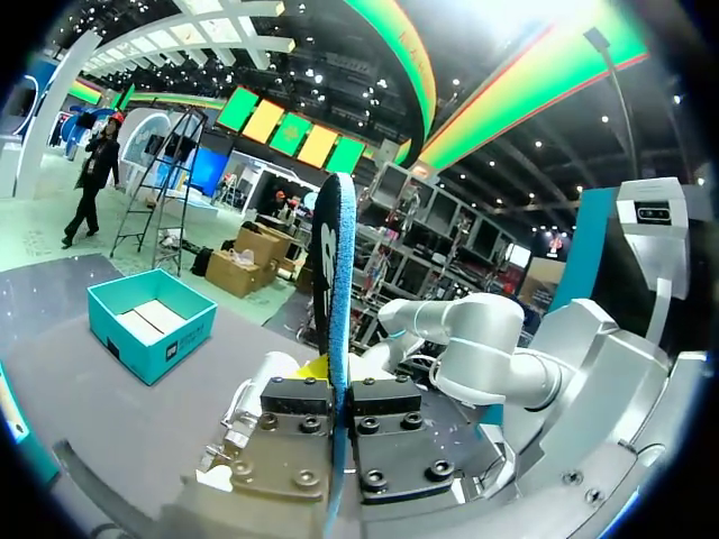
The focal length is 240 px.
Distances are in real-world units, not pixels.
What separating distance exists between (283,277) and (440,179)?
17.228 ft

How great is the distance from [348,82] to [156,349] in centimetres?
642.4

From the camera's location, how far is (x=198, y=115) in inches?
67.73

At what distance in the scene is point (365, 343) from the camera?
8.234ft

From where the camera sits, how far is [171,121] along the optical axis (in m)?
3.81

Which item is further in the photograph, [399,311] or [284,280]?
[284,280]

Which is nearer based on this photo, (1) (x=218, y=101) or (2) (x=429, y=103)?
(2) (x=429, y=103)

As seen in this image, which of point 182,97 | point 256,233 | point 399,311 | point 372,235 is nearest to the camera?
point 399,311

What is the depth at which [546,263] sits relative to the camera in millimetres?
4905

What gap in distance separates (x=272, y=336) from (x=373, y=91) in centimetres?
596.8

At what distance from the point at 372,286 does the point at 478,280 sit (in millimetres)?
1223

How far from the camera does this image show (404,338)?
660 mm

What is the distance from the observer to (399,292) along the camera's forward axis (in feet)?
7.89

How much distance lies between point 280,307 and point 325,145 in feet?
16.88

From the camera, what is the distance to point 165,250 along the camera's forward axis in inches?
105.81

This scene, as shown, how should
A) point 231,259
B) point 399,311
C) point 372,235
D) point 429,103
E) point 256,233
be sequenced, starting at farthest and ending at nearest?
point 429,103 > point 256,233 > point 231,259 > point 372,235 > point 399,311

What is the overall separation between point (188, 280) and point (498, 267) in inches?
145.93

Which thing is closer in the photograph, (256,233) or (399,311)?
(399,311)

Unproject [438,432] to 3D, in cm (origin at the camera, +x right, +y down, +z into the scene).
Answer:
(81.9, 152.9, 170.9)

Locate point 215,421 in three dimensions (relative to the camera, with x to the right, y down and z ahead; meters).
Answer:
(-0.336, 0.381, 0.428)

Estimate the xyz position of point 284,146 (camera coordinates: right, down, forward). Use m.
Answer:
(-1.912, -3.550, 6.103)

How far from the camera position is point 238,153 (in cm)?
596.8

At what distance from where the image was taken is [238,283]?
2727mm
